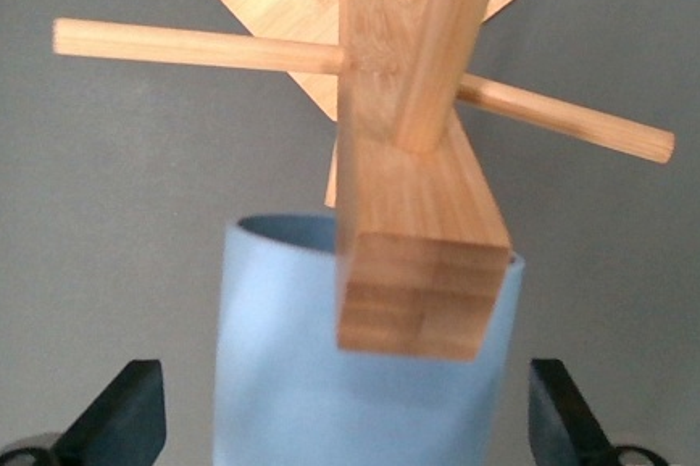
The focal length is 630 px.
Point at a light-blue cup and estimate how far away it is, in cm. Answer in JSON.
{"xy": [344, 449], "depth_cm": 13.3}
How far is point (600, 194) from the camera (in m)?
0.494
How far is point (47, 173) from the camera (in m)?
0.469
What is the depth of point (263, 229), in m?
0.170
